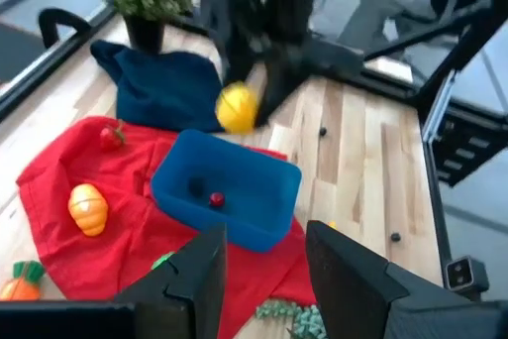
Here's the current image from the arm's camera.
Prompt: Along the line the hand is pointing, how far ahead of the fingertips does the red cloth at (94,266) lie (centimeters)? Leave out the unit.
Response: 23.9

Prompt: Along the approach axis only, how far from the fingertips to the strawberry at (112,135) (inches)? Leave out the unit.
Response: 15.2

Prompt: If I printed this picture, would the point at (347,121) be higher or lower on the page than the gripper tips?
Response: Higher.

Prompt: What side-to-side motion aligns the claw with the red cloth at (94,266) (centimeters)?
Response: left 19.4

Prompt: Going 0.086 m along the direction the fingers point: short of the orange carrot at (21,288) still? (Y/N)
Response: Y.

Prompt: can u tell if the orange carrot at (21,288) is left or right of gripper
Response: left

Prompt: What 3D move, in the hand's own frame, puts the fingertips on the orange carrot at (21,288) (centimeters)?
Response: left 24.5, down 16.7, forward 18.0

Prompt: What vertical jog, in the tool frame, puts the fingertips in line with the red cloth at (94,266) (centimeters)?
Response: down 17.9

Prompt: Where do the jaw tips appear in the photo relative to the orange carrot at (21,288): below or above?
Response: Above.

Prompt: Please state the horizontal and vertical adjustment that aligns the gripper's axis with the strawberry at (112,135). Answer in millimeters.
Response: left 210, down 45

